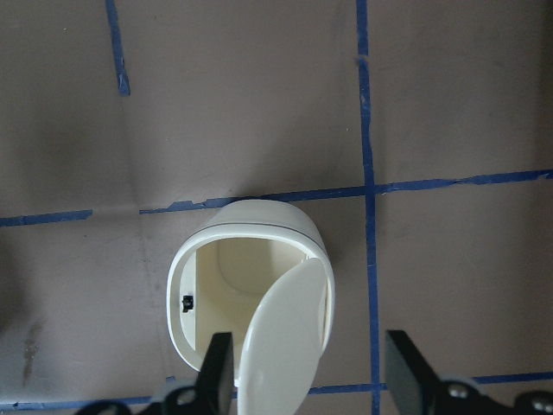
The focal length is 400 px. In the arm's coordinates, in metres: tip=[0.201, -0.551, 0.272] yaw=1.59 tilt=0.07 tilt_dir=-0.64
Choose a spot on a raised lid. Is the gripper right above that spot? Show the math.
Raised lid: pixel (284, 338)
Going straight down, the gripper lands at: (302, 259)
Error right in the image ≈ -0.013 m
Error up in the image ≈ -0.042 m
Image right, in the arm's axes = (cos(yaw), sin(yaw)) = (cos(1.59), sin(1.59)) = (-0.019, 1.000)
Image up, in the arm's axes = (-sin(yaw), cos(yaw)) = (-1.000, -0.019)
Move = error right × image right + error up × image up = -0.013 × (-0.019, 1.000) + (-0.042) × (-1.000, -0.019) = (0.042, -0.012) m
Goal = tip + move = (0.201, -0.551) + (0.042, -0.012) = (0.243, -0.563) m
Length of the move = √(0.042² + (-0.012)²) = 0.044 m
Lined up (within 0.02 m)? 0.044 ≥ 0.02, so no
